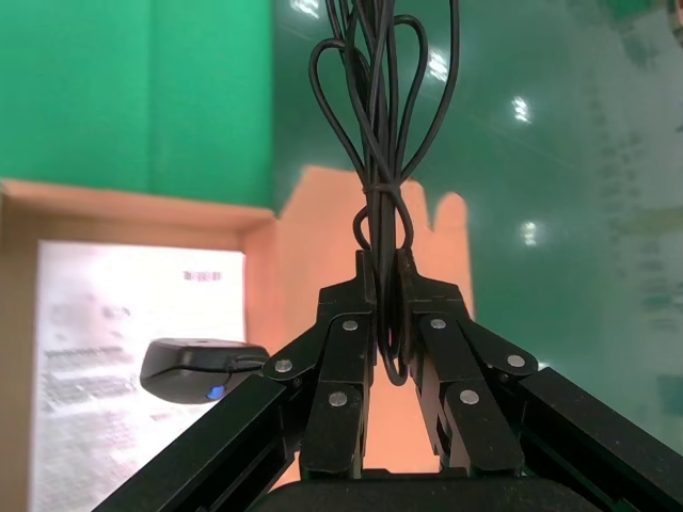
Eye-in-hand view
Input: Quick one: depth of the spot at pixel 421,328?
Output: 11.3 cm
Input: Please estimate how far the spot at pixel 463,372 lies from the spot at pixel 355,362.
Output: 2.3 cm
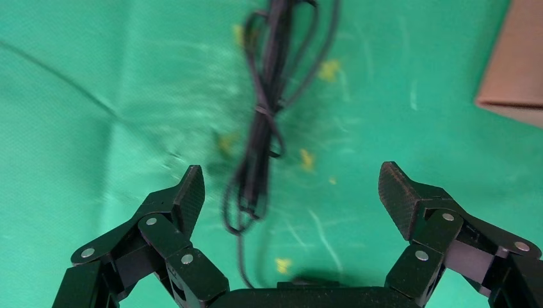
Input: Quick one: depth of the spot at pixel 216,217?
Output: 16.6 cm
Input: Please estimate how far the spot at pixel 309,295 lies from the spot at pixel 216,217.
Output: 10.7 cm
